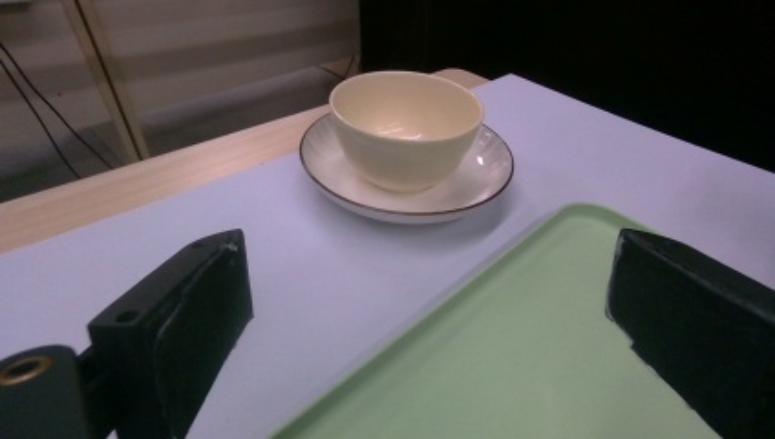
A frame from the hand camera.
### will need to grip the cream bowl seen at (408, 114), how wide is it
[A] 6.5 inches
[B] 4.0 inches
B

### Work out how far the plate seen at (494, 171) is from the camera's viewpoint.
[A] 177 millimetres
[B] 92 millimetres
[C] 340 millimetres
C

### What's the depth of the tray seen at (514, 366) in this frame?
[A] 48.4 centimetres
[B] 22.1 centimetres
B

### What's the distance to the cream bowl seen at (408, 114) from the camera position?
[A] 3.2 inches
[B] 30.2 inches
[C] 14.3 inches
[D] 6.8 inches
C

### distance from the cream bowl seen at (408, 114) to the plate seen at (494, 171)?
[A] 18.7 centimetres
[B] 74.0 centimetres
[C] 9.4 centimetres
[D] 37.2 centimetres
C

